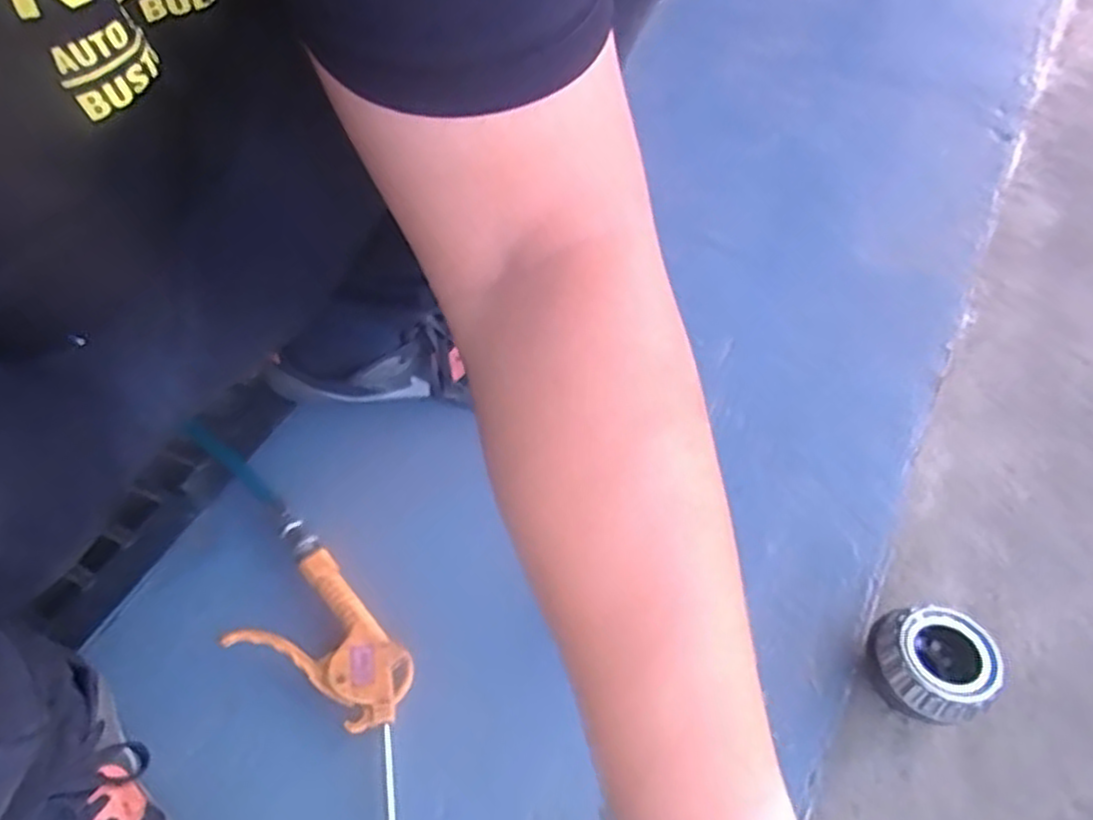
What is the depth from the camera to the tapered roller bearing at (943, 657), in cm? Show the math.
Edge pixels: (868, 662), (1003, 663)
True size across the line of sight ≈ 8.9 cm
Size in pixels = √((1003 − 868)² + (663 − 662)²) = 135 px
Focal length ≈ 760 px
Depth = focal length × true size / size in pixels = 760 × 8.9 / 135 = 50.1 cm
